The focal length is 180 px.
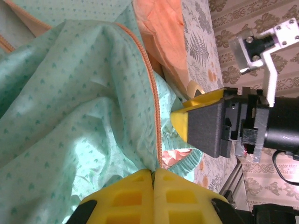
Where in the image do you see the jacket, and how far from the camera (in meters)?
(70, 117), 0.115 meters

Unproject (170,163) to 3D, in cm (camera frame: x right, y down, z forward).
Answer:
(2.5, 6.5, 23.2)

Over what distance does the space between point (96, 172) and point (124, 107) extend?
0.061 meters

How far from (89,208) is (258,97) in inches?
7.07

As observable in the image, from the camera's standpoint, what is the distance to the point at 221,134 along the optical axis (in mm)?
183

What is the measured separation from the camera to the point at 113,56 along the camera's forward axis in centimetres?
11.5

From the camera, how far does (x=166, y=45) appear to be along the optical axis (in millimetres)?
304

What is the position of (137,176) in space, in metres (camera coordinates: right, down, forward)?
(-0.006, 0.029, 0.082)

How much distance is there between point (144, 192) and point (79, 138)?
0.066 metres

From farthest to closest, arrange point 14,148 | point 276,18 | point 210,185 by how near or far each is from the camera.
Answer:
point 276,18, point 210,185, point 14,148

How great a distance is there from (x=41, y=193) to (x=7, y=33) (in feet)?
0.387

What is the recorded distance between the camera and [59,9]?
0.163 meters

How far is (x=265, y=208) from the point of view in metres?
0.371

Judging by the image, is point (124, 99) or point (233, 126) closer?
point (124, 99)

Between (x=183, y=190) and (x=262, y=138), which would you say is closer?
(x=183, y=190)

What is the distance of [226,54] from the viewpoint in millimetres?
681

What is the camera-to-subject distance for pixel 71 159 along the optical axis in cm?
11.4

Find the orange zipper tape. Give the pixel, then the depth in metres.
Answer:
[154, 94], 0.109 metres

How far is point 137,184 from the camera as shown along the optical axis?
0.075 metres
